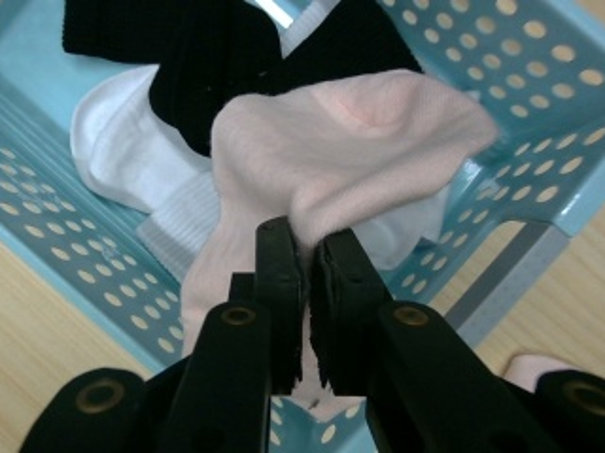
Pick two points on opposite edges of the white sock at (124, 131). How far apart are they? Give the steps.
True size ≈ 7.3 cm
Endpoints: (100, 86), (162, 200)
Size in the image = √((162 - 100)² + (200 - 86)²) = 130 px
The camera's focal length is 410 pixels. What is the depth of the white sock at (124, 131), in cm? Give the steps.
Distance = focal length · true size / size in the image = 410 · 7.3 / 130 = 23.0 cm
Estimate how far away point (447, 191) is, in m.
0.21
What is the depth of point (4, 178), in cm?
19.7
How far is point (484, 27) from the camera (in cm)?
18.3
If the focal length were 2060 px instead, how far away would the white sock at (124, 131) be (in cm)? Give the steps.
Distance = focal length · true size / size in the image = 2060 · 7.3 / 130 = 115.7 cm
